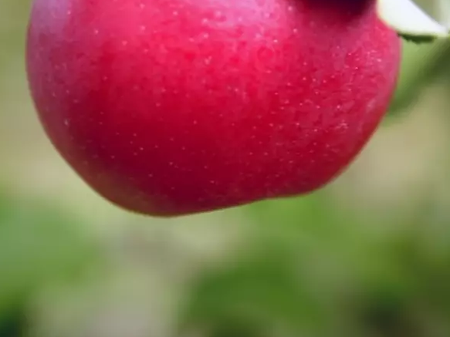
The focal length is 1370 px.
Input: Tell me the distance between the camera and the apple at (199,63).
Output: The apple at (199,63) sits about 0.282 m away.
